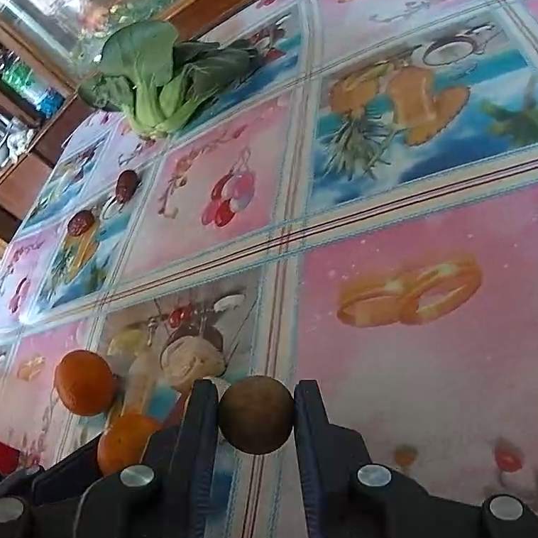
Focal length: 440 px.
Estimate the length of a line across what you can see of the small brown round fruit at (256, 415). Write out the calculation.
Actual span ≈ 2.3 cm
Edges: (256, 375), (256, 455)
Span in pixels = 455 - 375 = 80 px
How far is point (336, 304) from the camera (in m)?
0.165
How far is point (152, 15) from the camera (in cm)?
111.8
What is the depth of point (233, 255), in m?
0.221
